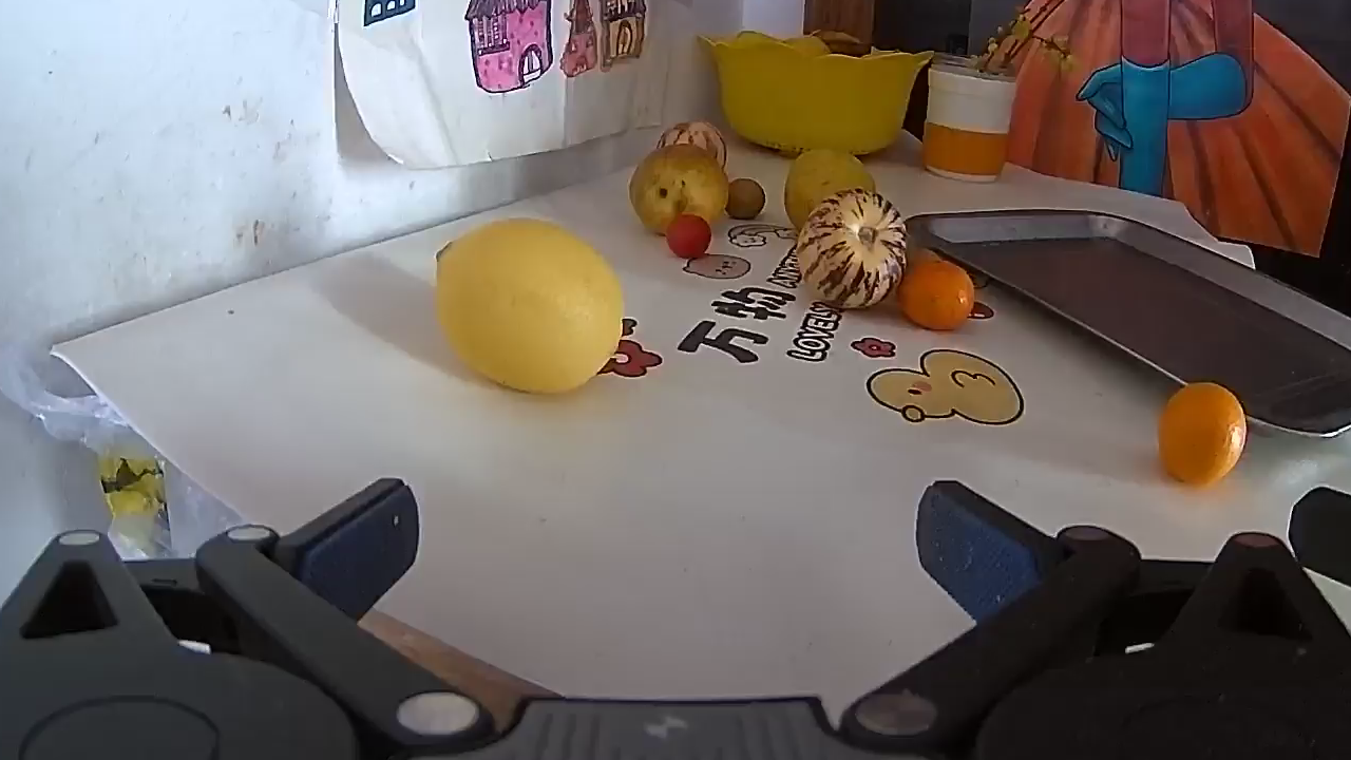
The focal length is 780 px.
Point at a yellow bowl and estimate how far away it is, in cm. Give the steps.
Position in the image: (786, 96)
Edge pixels: (720, 88), (907, 102)
Span in the image = sqrt((907 - 720)**2 + (102 - 88)**2) = 188 px
True span ~ 16.3 cm
Distance = focal length * true span / span in the image = 780 * 16.3 / 188 = 67.6 cm
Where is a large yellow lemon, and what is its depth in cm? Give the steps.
Position in the image: (529, 301)
Edge pixels: (436, 306), (622, 306)
Span in the image = 622 - 436 = 186 px
True span ~ 5.9 cm
Distance = focal length * true span / span in the image = 780 * 5.9 / 186 = 24.7 cm
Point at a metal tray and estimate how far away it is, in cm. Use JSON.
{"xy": [1167, 301], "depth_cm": 37.0}
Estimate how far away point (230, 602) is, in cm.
7.4
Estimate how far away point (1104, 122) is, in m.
0.892
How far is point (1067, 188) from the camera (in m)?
0.654
